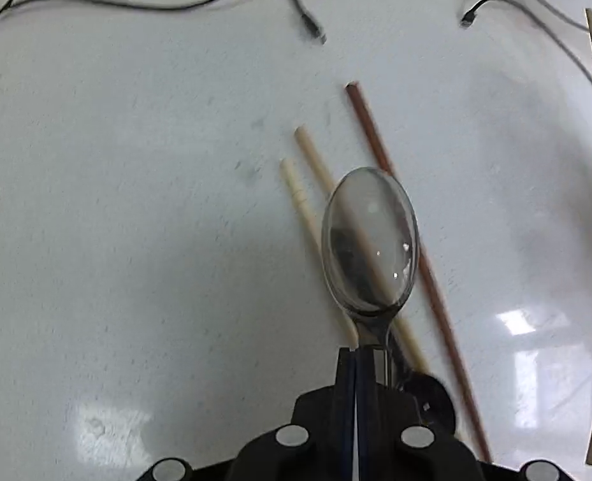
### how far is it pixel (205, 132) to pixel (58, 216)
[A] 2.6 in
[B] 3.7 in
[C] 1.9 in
B

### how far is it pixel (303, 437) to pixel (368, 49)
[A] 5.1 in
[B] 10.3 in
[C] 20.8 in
B

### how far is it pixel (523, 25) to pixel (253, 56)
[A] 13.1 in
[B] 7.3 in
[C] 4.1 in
A

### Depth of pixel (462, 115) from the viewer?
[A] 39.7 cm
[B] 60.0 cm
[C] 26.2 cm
C

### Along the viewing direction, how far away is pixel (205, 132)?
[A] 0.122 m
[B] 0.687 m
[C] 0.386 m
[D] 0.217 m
D

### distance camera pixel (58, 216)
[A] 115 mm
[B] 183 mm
B

